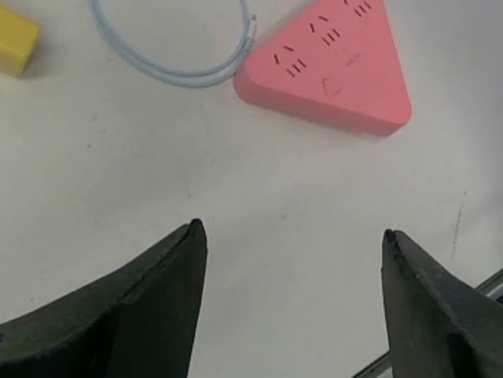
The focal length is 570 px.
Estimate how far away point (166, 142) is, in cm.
39.2
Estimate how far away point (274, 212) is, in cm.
42.8
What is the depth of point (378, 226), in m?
0.476
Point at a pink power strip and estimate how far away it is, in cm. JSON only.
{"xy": [328, 69], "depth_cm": 42.3}
